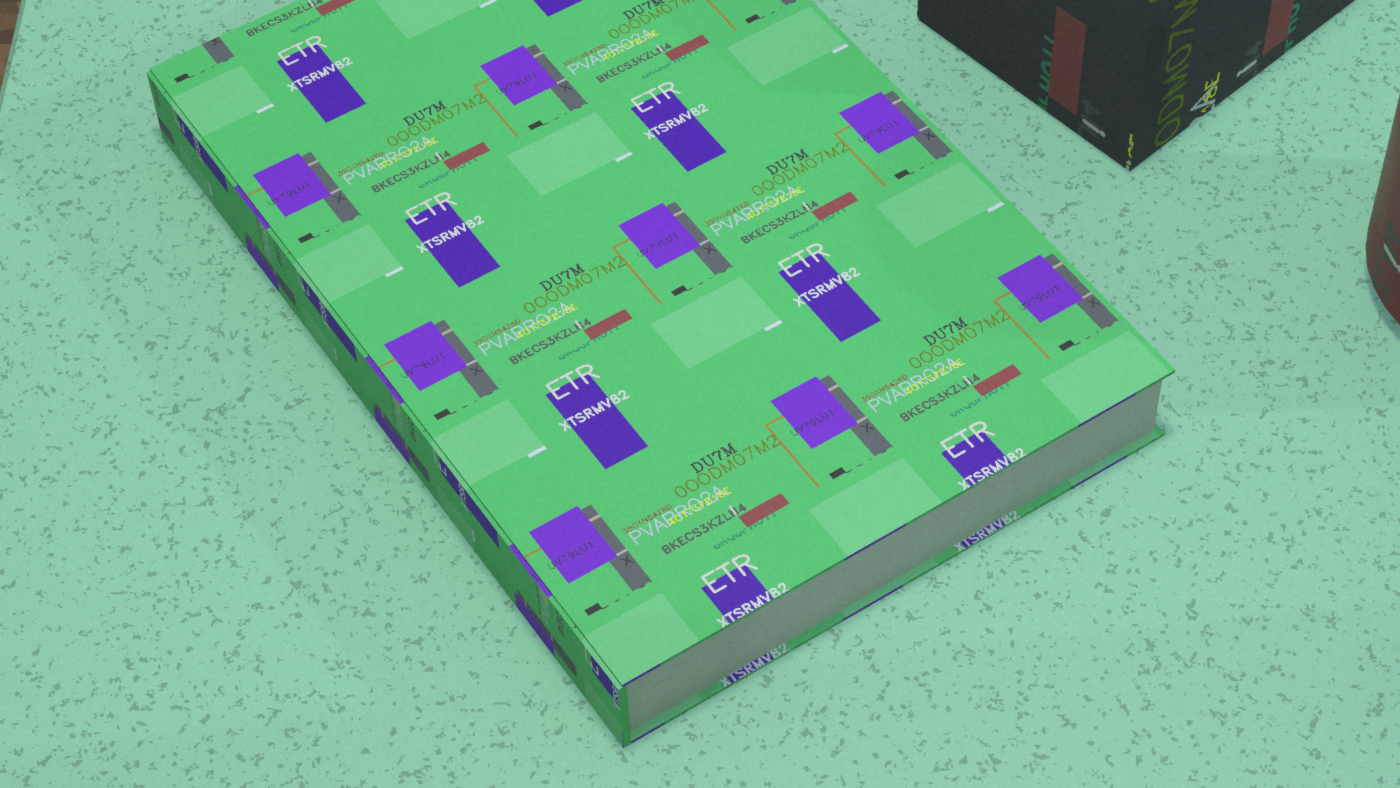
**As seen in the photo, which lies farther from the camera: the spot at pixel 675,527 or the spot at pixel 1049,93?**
Ranking the spot at pixel 675,527 and the spot at pixel 1049,93 by depth, the farther comes out as the spot at pixel 1049,93.

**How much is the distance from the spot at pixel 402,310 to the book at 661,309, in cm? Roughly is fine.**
A straight line from the spot at pixel 402,310 to the book at 661,309 would be 6 cm long.

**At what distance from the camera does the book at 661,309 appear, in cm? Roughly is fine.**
The book at 661,309 sits 65 cm from the camera.

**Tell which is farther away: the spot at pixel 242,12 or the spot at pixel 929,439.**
Of the spot at pixel 242,12 and the spot at pixel 929,439, the one with the larger depth is the spot at pixel 242,12.

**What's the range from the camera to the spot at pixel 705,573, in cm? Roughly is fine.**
In this image, the depth of the spot at pixel 705,573 is roughly 61 cm.

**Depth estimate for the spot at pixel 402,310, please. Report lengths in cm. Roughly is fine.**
The spot at pixel 402,310 lies at roughly 65 cm from the camera.

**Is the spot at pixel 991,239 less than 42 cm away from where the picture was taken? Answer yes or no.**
No.

